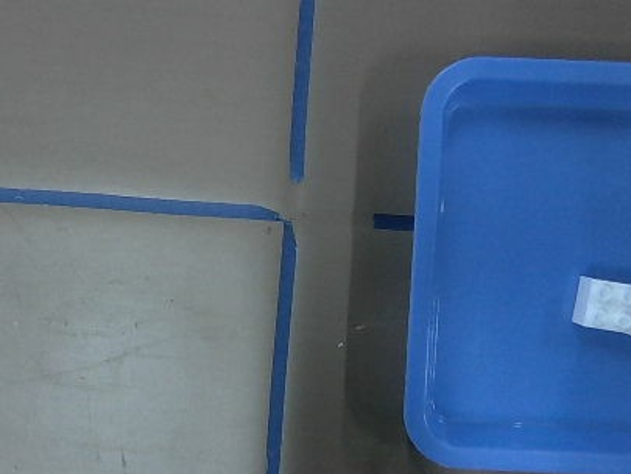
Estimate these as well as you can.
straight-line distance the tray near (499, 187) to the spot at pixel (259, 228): 16.5 cm
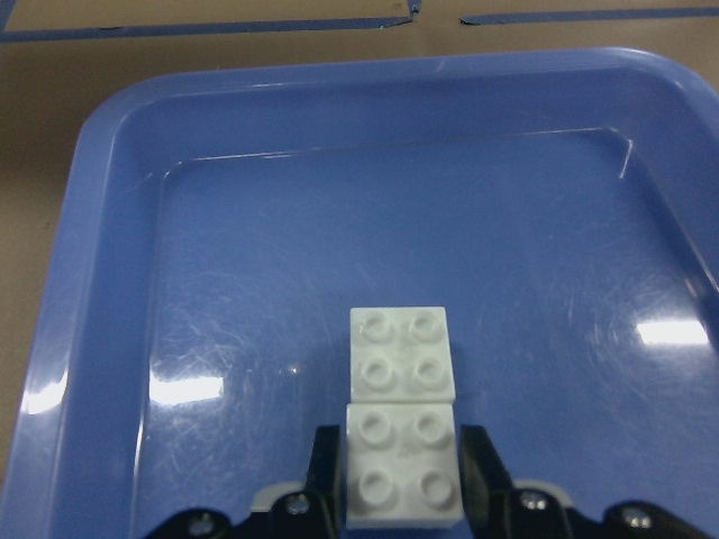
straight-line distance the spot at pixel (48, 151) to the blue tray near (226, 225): 10.0 cm
